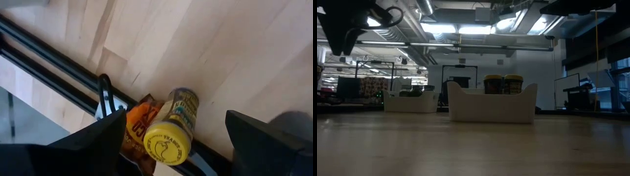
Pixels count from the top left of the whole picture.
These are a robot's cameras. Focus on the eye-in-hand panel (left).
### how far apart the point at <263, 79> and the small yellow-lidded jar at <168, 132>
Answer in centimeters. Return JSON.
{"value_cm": 15.1}

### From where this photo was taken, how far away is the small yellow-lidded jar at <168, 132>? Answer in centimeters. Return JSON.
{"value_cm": 15.8}

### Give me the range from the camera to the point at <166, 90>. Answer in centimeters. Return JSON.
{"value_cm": 26.1}

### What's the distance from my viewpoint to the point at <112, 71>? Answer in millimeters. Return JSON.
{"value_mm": 278}

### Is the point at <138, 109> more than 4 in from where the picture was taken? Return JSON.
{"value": true}

